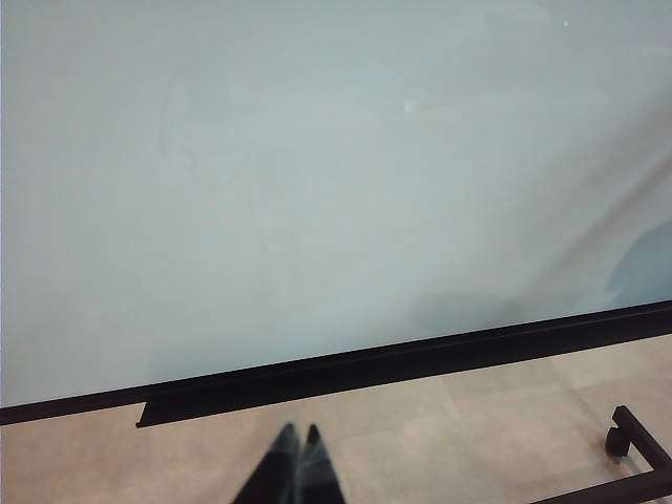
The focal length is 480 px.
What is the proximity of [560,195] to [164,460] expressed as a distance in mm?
328

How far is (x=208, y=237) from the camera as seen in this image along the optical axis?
12.12 inches

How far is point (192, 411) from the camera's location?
360mm

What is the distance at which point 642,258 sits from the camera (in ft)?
1.265

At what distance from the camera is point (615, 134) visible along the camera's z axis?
1.038ft

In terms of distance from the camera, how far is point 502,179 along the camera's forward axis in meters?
0.321

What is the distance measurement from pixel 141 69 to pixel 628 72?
28.5 cm

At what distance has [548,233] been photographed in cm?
35.4

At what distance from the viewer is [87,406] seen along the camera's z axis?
365mm

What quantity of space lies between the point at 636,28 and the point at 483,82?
3.74 inches

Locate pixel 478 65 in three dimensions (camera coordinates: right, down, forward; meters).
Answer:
(0.077, -0.109, 0.278)

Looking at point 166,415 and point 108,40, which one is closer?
point 108,40

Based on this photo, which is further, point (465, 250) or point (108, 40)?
point (465, 250)

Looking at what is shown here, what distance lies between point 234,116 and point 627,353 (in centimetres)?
35.8

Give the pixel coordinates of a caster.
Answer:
[615, 442]

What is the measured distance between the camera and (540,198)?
33.5cm

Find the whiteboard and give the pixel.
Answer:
[315, 189]

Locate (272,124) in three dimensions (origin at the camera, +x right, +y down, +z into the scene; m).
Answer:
(-0.042, -0.075, 0.276)

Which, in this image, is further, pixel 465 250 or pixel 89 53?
pixel 465 250
